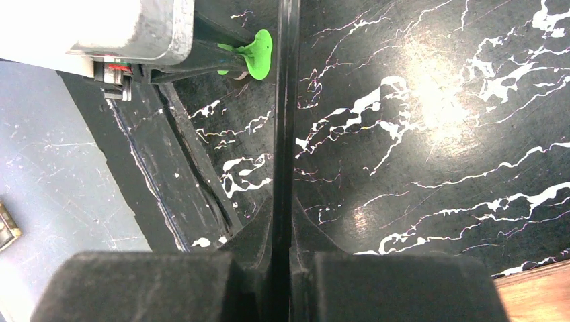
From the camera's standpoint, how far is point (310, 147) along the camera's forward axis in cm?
28.8

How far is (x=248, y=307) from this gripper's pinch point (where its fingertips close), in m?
0.094

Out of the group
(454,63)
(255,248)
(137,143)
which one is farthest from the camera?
(137,143)

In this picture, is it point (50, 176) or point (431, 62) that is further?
point (50, 176)

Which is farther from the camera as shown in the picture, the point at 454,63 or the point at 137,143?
the point at 137,143

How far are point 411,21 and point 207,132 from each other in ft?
0.730

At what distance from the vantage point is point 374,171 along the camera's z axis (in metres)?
0.274

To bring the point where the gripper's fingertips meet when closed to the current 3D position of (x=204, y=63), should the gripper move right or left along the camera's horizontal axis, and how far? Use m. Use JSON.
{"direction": "left", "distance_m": 0.040}

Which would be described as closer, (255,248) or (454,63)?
(255,248)

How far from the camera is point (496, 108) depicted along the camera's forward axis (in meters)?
0.230

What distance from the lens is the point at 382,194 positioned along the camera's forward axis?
277 millimetres

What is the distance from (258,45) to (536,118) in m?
0.220

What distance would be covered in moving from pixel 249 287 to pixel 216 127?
11.19 inches

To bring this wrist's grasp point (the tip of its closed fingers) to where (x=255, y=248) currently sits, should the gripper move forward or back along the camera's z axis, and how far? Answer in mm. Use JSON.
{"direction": "back", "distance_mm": 69}

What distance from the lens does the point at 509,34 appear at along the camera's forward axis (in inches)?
8.51

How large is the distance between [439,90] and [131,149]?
34.6cm

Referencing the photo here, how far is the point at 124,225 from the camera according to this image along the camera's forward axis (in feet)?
1.316

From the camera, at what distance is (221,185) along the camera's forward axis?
336 millimetres

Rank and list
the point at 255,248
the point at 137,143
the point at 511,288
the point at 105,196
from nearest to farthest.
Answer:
the point at 255,248
the point at 511,288
the point at 137,143
the point at 105,196

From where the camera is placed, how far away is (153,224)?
0.383m

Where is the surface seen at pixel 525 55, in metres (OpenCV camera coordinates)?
(0.180, -0.082, 0.216)

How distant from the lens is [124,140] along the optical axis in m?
0.363

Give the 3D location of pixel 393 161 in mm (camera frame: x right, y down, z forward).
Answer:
(99, -2, 266)

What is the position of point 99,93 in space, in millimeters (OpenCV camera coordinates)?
(-229, -87, 356)

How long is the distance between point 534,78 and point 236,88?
251 millimetres

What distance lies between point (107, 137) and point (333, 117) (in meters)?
0.290

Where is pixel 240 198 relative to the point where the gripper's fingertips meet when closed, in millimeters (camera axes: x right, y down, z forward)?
(-42, 22, 180)
